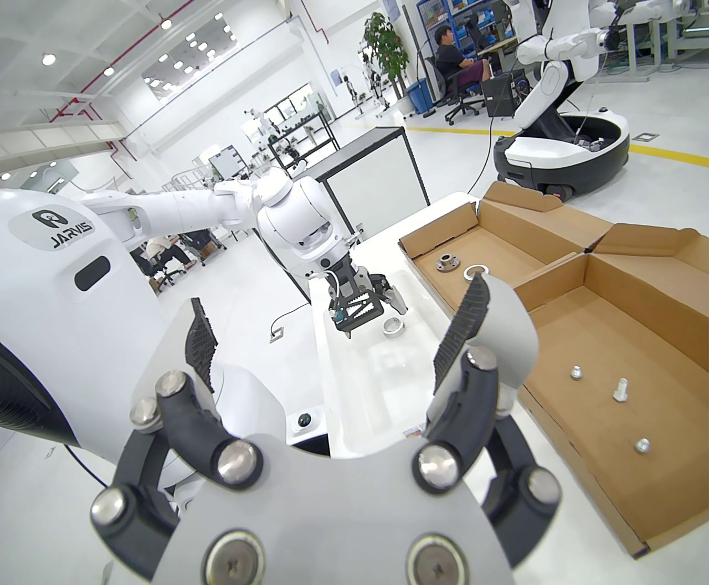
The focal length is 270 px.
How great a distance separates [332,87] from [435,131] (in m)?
2.940

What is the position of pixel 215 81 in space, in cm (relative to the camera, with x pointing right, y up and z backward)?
(-260.8, 427.5, -541.0)

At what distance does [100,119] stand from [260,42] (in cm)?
387.0

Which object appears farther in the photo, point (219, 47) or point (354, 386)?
point (219, 47)

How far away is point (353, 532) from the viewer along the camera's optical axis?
0.158ft

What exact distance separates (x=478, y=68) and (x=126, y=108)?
6909 millimetres

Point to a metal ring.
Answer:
(394, 326)

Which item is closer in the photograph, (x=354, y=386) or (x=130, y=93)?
(x=354, y=386)

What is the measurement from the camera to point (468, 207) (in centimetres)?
67.6

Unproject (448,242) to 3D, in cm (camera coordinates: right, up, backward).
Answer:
(28.4, 10.9, -69.5)

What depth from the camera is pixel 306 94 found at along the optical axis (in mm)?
5722

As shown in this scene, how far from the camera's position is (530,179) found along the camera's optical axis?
5.258ft

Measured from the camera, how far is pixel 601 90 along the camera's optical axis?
7.378ft

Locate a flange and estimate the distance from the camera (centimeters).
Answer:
(446, 261), 62.2 centimeters

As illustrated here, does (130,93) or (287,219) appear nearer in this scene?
(287,219)

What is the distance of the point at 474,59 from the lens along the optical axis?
3640 mm

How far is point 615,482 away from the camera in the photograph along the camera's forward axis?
245mm

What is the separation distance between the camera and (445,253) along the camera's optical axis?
2.099ft

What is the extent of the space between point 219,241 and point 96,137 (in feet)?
11.290
